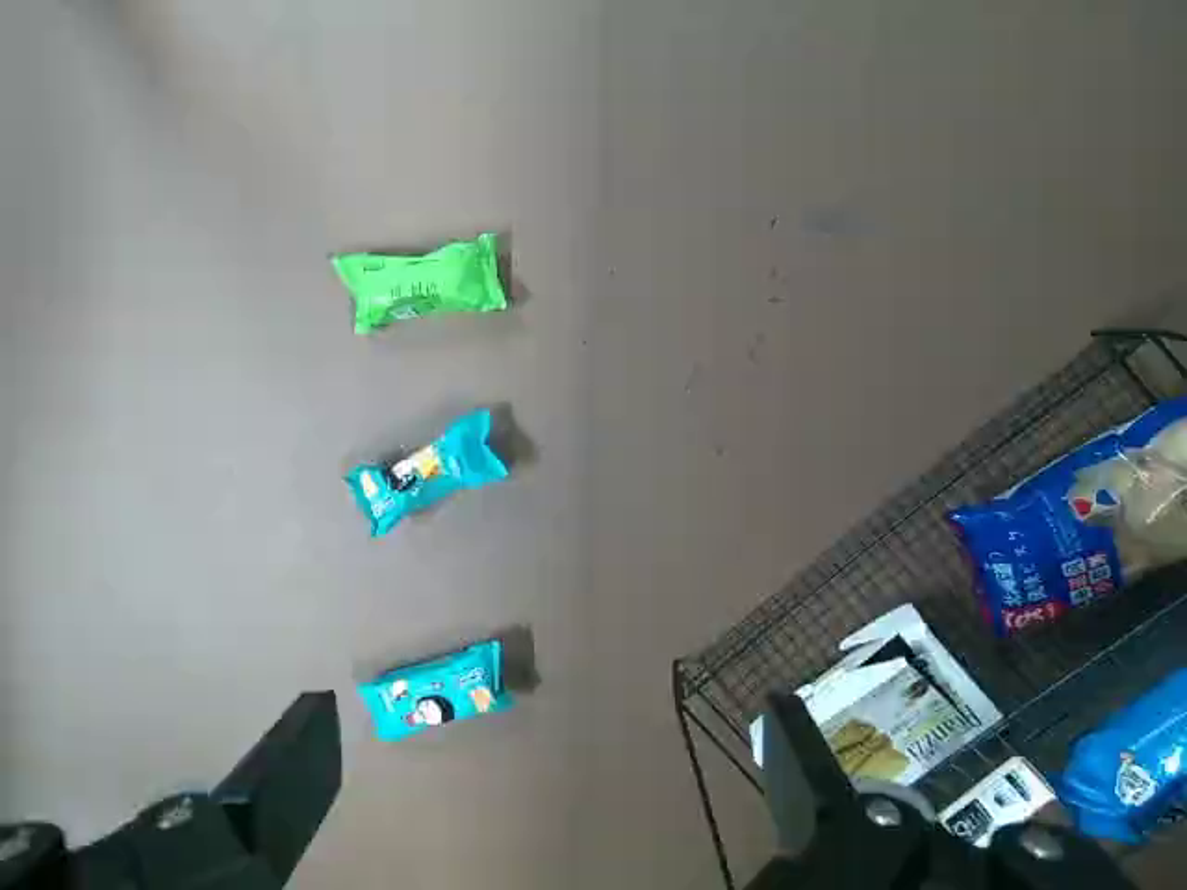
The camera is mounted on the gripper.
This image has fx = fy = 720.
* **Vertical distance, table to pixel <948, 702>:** 56 millimetres
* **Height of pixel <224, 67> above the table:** 0 millimetres
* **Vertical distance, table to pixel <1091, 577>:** 53 millimetres
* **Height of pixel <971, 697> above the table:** 51 millimetres
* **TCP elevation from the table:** 401 millimetres
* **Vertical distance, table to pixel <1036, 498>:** 53 millimetres
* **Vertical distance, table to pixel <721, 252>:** 0 millimetres
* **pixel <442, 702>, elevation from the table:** 34 millimetres
